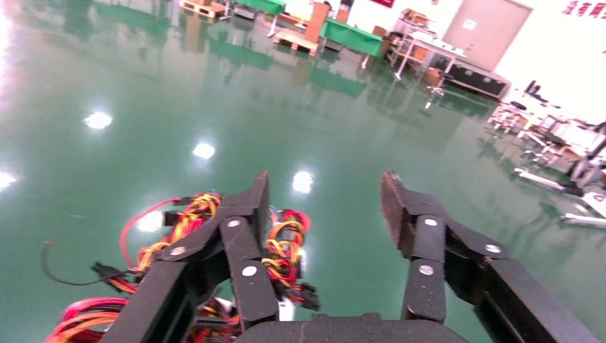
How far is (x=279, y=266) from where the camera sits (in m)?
0.296

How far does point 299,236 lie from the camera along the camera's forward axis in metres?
0.359

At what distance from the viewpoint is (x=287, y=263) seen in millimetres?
299

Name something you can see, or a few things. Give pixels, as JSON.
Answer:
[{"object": "pale door", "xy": [486, 31]}]
